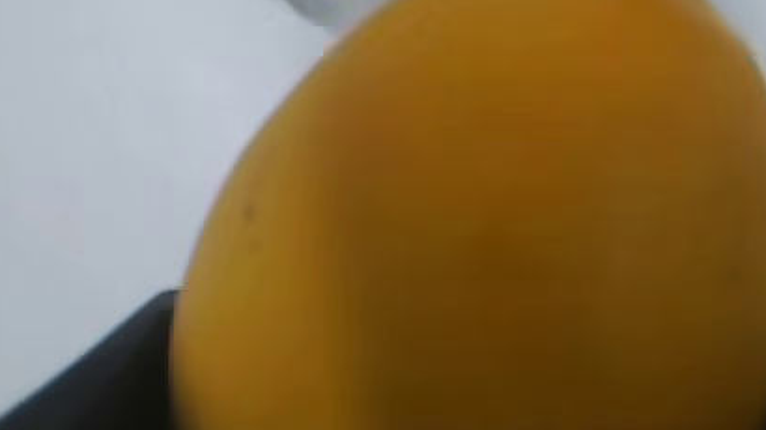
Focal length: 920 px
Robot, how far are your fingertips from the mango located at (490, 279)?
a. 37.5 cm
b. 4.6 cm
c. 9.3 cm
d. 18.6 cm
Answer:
b
